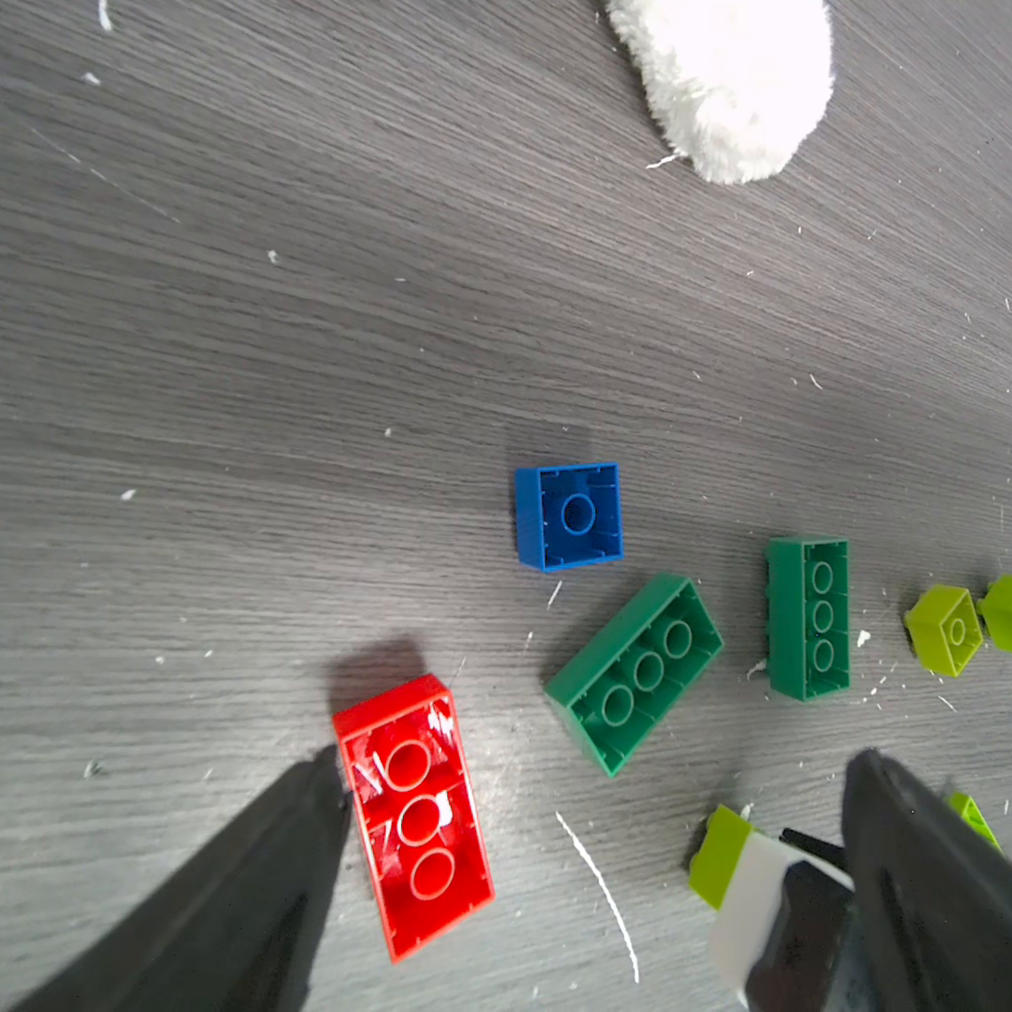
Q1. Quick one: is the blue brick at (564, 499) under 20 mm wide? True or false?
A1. false

